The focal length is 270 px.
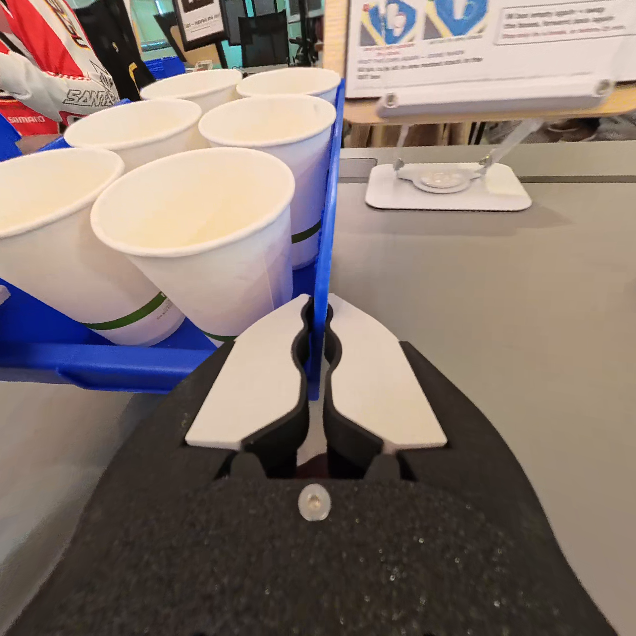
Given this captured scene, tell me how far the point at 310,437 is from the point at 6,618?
18.4 centimetres

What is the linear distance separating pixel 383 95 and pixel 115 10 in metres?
1.286

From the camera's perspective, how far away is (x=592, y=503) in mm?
153

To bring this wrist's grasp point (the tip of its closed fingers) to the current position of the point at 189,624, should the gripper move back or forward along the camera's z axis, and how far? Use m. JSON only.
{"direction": "back", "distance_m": 0.107}

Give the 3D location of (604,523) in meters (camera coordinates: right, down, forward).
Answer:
(0.157, 0.113, 0.147)

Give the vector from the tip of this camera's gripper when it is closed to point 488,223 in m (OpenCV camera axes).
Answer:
(0.224, -0.115, 0.206)

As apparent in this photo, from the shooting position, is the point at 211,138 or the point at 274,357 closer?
the point at 274,357

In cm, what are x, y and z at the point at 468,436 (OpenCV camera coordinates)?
(3.7, 2.9, 6.5)

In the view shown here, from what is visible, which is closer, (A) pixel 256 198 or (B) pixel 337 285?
(A) pixel 256 198

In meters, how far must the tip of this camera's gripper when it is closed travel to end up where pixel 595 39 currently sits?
0.372

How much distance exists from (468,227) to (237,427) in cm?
38.2

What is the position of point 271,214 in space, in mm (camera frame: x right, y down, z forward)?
(-19, -42, 107)

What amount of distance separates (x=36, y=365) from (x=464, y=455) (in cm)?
20.0

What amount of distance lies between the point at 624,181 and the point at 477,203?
0.226m

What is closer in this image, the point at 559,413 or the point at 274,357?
the point at 274,357

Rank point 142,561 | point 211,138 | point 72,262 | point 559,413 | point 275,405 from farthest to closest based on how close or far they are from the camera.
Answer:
point 559,413 → point 211,138 → point 72,262 → point 275,405 → point 142,561

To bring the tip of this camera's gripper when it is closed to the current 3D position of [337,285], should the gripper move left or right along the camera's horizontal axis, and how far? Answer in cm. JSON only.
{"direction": "right", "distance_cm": 2.2}

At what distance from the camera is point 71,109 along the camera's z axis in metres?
0.733

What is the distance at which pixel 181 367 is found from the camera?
137 millimetres

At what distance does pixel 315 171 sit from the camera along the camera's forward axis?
0.178 meters

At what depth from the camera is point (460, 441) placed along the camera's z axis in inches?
2.52

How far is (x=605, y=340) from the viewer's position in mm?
221

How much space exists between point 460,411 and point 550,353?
0.691 feet

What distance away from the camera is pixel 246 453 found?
0.199 feet

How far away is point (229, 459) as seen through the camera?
0.060 metres

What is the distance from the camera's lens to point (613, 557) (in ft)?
0.451

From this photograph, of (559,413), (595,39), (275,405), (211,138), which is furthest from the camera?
(595,39)
